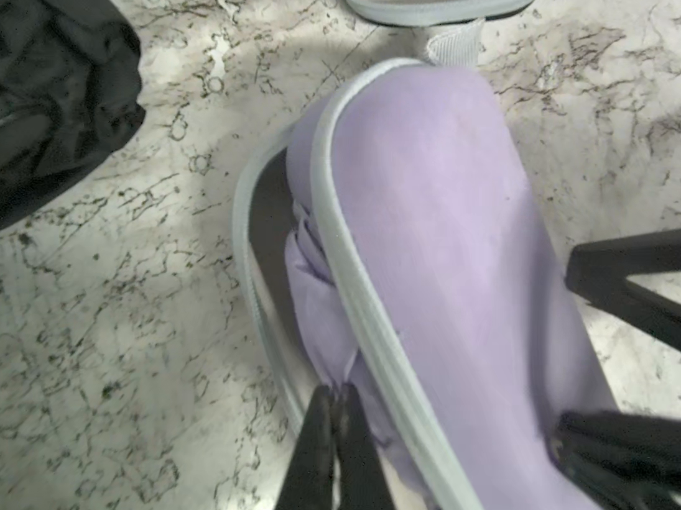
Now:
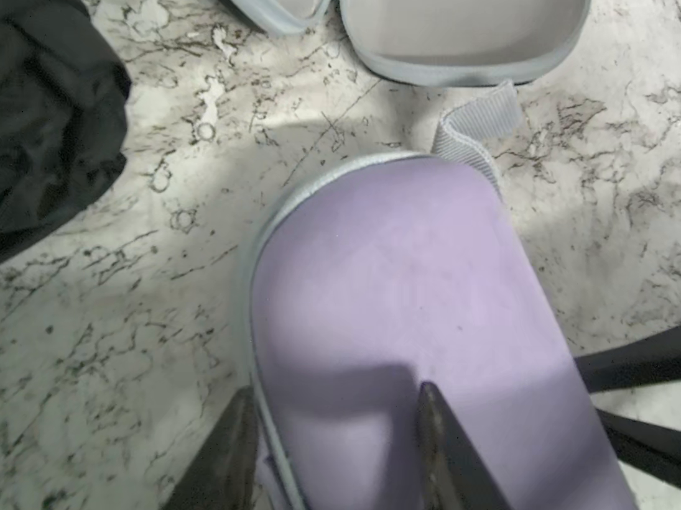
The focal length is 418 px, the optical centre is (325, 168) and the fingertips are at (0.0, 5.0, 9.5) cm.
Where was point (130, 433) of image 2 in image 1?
[168, 339]
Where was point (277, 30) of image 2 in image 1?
out of view
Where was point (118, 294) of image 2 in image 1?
[149, 227]
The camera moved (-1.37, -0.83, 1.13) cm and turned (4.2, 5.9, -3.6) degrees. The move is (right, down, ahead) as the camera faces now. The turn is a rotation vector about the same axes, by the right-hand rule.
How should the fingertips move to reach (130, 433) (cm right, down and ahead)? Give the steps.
In image 1: (168, 339)
Lens distortion: small
Without the rotation = (168, 339) rotated by (-4.2, -5.9, 3.6) degrees = (98, 373)
Disparity in y = 373 - 433 = -60 px
Pixels from centre = 373 - 168 = 205 px
Depth = (focal length * move down - pixels from centre * move ahead) / disparity = (418 * (-0.83) - 205 * 1.13) / (-60) = (-346.94 - 231.65) / (-60) = -578.59 / (-60) = 9.6 cm
Right of the camera: about -4.5 cm
Down from the camera: about 5.7 cm
Offset = (right, down, depth) - fingertips = (-4.5, 5.7, 9.6) - (0.0, 5.0, 9.5) = (-4.5, 0.7, 0.1) cm
Between the fingers? maybe
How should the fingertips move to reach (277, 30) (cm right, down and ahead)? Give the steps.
In image 1: out of view, so can't triangulate
Depth: about 13.4 cm
Right of the camera: about -1.5 cm
Down from the camera: about -4.2 cm
Offset = (right, down, depth) - fingertips = (-1.5, -4.2, 13.4) - (0.0, 5.0, 9.5) = (-1.5, -9.2, 3.9) cm
Between the fingers? no
